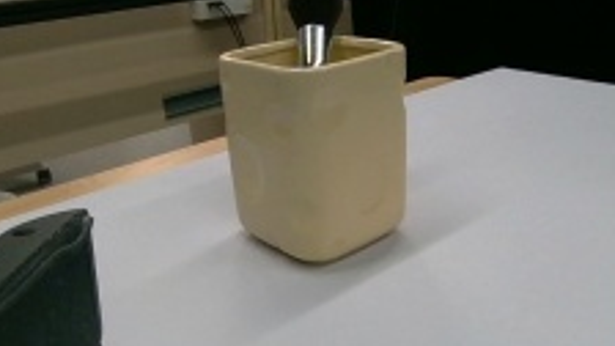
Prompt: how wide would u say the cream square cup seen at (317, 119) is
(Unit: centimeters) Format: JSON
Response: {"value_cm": 9.8}

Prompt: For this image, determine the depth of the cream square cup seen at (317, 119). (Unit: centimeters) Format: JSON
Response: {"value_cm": 28.9}

